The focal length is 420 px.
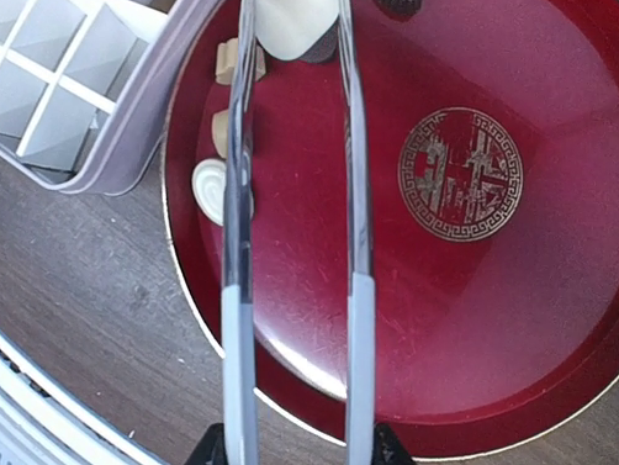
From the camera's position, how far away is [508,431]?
7.86 inches

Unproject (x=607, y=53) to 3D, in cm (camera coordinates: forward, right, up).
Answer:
(19.7, 18.5, 10.8)

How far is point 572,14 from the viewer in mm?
196

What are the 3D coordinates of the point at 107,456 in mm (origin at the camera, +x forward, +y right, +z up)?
(230, -133, -152)

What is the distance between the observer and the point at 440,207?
0.681 ft

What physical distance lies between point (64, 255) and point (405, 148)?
20.5cm

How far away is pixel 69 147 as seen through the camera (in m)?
0.199

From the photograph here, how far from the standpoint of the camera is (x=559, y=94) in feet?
0.660

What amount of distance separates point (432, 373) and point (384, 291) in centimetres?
5.5

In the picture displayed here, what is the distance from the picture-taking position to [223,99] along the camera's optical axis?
0.664 ft

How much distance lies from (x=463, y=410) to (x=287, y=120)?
187 mm

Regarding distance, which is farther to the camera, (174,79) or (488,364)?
(488,364)

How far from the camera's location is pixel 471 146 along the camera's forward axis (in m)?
0.205

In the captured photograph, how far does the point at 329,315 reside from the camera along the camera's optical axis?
0.214 m

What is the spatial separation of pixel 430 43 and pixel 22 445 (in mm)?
378

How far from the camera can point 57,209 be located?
22.1 cm

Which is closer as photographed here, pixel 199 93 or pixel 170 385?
pixel 199 93

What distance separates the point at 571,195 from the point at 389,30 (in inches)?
5.39

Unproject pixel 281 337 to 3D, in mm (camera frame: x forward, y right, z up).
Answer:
(215, -14, -55)

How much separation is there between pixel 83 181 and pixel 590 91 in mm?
276
